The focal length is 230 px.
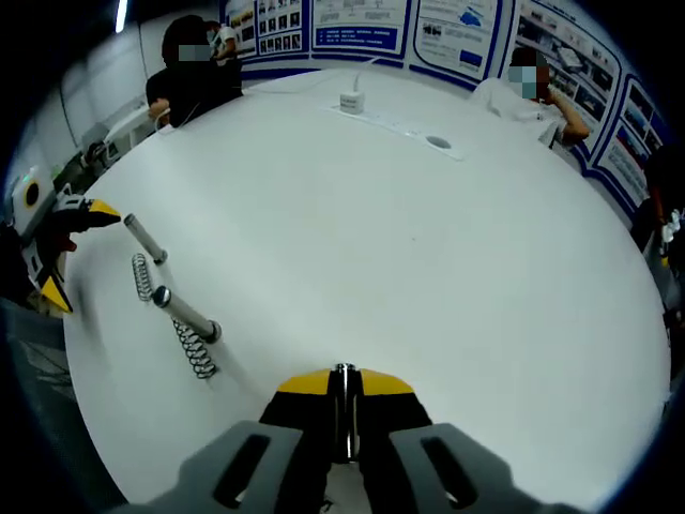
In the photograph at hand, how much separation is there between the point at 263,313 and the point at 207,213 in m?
0.130

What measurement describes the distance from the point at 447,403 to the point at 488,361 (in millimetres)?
43

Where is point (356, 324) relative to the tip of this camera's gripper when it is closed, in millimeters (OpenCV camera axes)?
(3, -23, 15)

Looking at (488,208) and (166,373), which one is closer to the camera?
(166,373)

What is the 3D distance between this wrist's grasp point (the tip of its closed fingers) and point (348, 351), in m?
0.011

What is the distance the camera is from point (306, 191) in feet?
0.693

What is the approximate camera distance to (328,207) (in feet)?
0.653

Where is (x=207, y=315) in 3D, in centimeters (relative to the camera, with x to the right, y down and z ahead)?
(-10.0, 3.6, 13.8)

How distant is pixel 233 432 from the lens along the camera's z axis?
4.9 cm

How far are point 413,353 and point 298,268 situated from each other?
100 millimetres

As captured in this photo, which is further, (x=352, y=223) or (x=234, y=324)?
(x=352, y=223)

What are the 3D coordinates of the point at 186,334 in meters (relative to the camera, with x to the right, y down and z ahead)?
(-0.114, 0.050, 0.127)

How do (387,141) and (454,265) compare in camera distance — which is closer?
(454,265)

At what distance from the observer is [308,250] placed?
6.77 inches

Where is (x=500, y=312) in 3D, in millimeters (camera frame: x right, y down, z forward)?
(122, 38, 146)

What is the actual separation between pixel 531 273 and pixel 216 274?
0.932 feet

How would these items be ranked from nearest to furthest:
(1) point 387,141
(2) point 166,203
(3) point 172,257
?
(3) point 172,257 < (2) point 166,203 < (1) point 387,141

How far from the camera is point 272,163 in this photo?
0.240 meters

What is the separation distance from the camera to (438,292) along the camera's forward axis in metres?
0.155

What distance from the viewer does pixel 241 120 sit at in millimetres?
339

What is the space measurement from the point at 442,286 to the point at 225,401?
170mm

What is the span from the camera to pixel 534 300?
0.498 ft

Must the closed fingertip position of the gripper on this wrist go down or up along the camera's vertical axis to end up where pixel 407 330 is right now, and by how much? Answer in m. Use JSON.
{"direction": "up", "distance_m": 0.019}

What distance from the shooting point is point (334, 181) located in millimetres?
221

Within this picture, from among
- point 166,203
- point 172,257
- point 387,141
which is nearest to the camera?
point 172,257

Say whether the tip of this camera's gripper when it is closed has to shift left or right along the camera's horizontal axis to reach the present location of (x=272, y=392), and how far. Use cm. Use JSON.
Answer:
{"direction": "left", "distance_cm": 4.8}

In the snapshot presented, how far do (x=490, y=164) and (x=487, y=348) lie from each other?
11.61 inches
